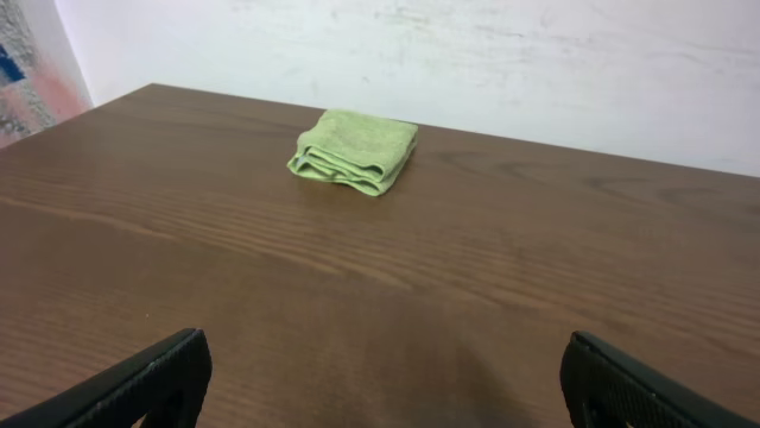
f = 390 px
Question: State the lateral offset of the green cloth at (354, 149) with respect to the gripper tips. Say it as you would aloud.
Answer: three centimetres to the left

Question: Guess how far the green cloth is from the lens. Say it as you would aloud.
Answer: forty-six centimetres

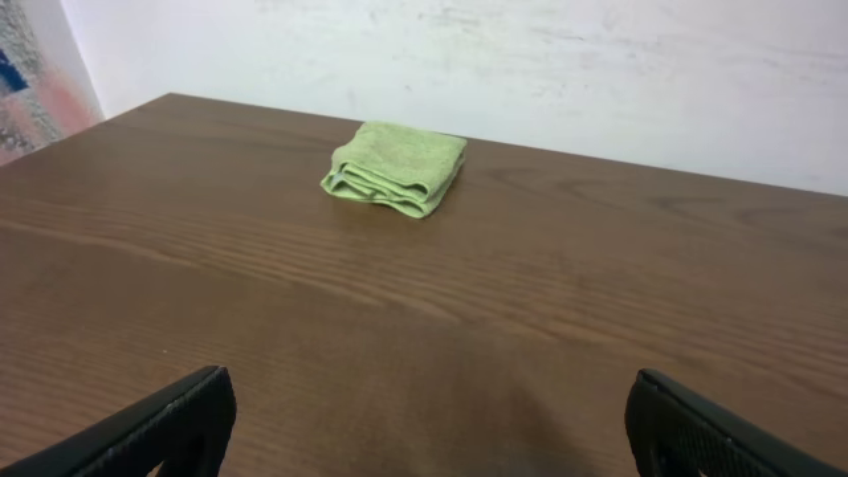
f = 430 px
Question: State the lateral offset of the green cloth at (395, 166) with respect to the gripper tips. Say it as you would aloud.
Answer: three centimetres to the left

Question: Guess how far the green cloth is from the lens. Say it as you would aloud.
Answer: forty-six centimetres

